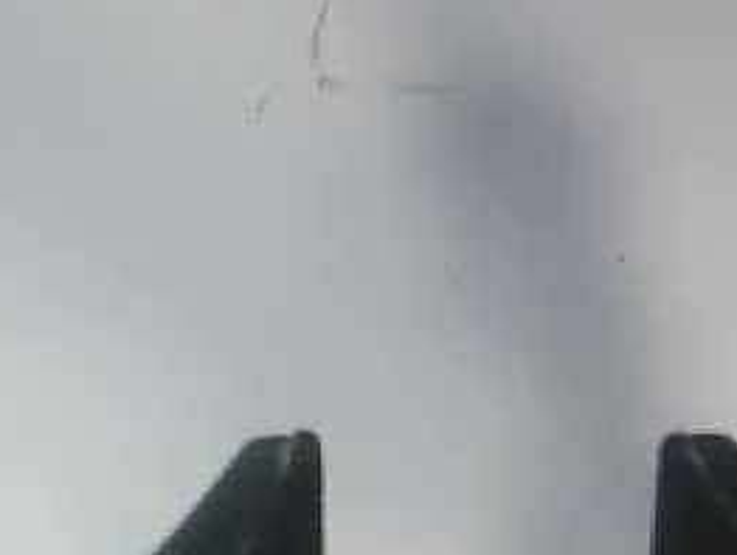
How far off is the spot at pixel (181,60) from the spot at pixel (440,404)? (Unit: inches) Around 4.0 in.
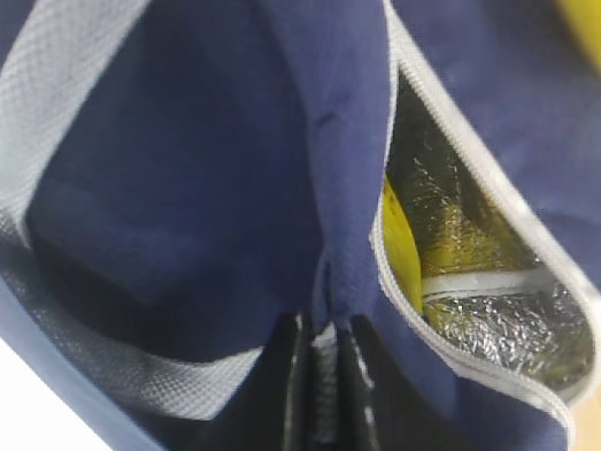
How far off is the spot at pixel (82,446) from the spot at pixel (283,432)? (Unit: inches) Around 8.5 in.
